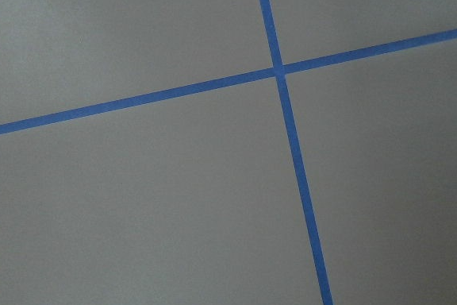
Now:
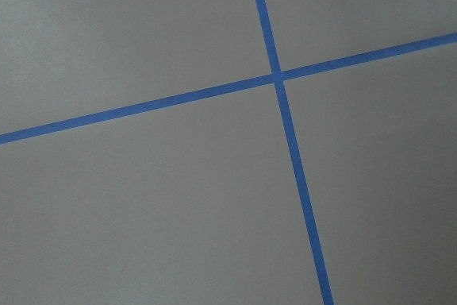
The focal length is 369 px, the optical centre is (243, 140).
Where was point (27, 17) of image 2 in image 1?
[26, 7]
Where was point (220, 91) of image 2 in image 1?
[221, 84]
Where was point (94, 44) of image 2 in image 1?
[94, 35]
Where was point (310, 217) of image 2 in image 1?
[309, 212]
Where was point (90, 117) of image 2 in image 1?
[90, 108]
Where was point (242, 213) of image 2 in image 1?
[241, 207]
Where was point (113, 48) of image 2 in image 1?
[113, 38]
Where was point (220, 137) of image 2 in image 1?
[220, 131]
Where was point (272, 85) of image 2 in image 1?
[273, 79]
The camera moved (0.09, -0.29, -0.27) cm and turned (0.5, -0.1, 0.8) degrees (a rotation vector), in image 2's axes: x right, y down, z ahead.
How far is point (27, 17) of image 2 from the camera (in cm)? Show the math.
Match in image 1: (26, 7)
Lens distortion: small
Corrected for the turn = (26, 7) rotated by (-0.5, 0.1, -0.8) degrees = (26, 14)
Shift in y = 14 - 17 = -3 px, too small to triangulate
Depth by eye ≈ 40.7 cm
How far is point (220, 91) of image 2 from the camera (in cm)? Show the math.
Match in image 1: (221, 84)
Lens distortion: small
Corrected for the turn = (221, 84) rotated by (-0.5, 0.1, -0.8) degrees = (221, 88)
Shift in y = 88 - 91 = -3 px, too small to triangulate
Depth by eye ≈ 39.6 cm
